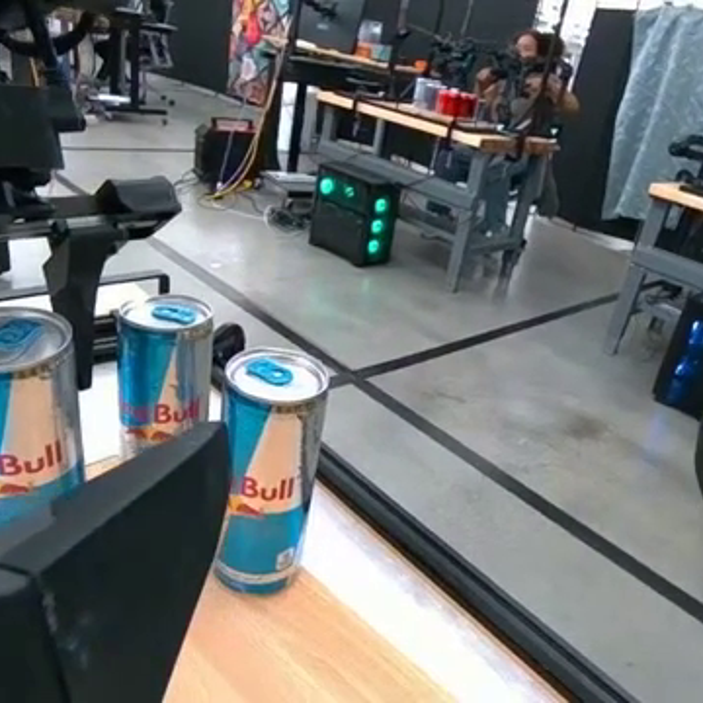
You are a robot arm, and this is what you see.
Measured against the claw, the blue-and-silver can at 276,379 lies left.
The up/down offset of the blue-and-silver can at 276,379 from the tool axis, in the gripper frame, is 2.8 in down.
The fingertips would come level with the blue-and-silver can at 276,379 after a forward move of 7.8 in.
